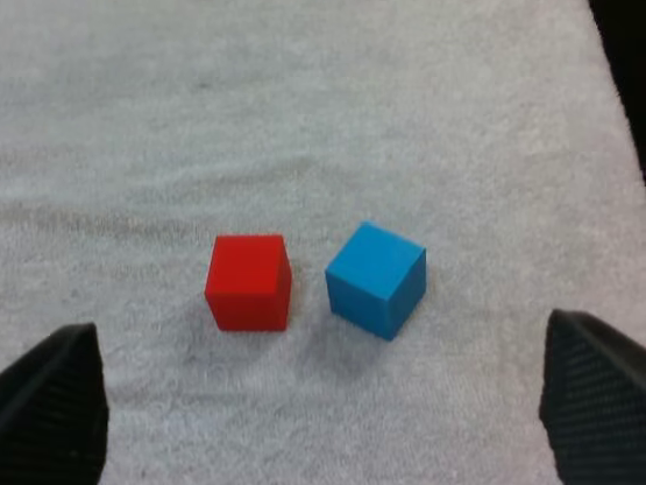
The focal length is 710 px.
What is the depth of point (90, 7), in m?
0.65
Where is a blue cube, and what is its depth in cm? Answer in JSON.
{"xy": [377, 279], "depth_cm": 36.3}
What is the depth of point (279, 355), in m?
0.39
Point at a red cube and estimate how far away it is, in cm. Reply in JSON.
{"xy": [248, 281], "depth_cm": 37.7}
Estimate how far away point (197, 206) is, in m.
0.47
